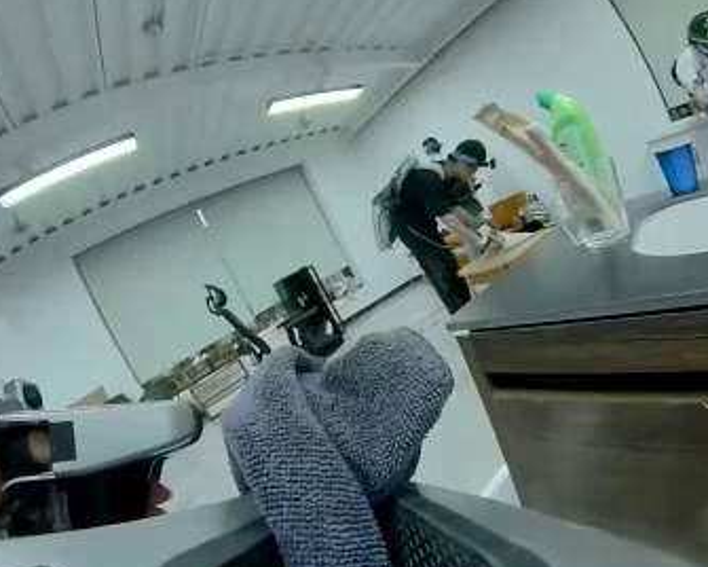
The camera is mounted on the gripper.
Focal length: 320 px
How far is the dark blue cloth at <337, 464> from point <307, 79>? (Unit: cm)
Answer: Roughly 386.6 cm in a straight line.
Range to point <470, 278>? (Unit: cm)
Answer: The depth is 211.2 cm.
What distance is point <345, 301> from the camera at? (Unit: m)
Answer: 4.763 m or so.
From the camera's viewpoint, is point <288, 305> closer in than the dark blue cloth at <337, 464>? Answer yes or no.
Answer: No.
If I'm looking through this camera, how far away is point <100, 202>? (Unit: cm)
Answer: Its depth is about 324.0 cm.
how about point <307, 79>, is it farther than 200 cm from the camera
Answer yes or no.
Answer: Yes.
